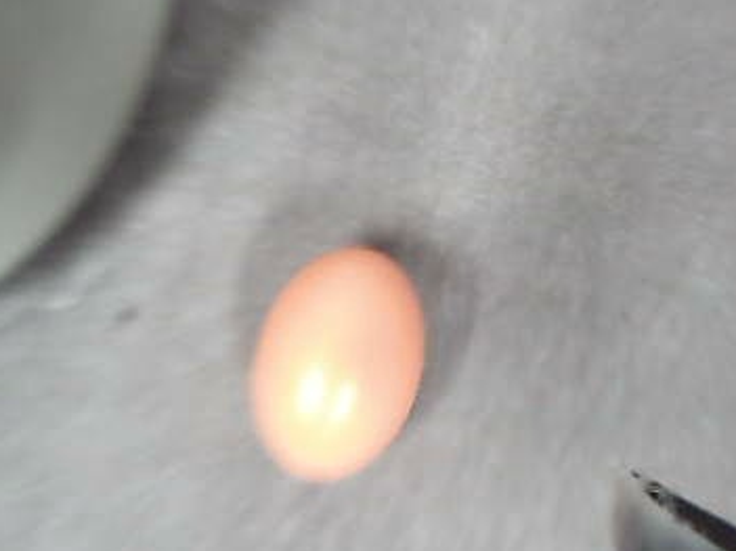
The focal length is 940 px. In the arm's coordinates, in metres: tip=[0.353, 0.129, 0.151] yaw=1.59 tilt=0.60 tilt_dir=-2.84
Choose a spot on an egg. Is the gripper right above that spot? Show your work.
Egg: pixel (338, 363)
Spot straight below the gripper: (391, 497)
Offset right in the image ≈ -0.008 m
Offset up in the image ≈ 0.032 m
Image right, in the arm's axes = (cos(yaw), sin(yaw)) = (cos(1.59), sin(1.59)) = (-0.019, 1.000)
Image up, in the arm's axes = (-sin(yaw), cos(yaw)) = (-1.000, -0.019)
Move = offset right × image right + offset up × image up = -0.008 × (-0.019, 1.000) + 0.032 × (-1.000, -0.019) = (-0.032, -0.009) m
New position = tip + move = (0.353, 0.129) + (-0.032, -0.009) = (0.321, 0.120) m
Length of the move = √((-0.032)² + (-0.009)²) = 0.033 m
Lined up (within 0.02 m)? 0.033 ≥ 0.02, so no
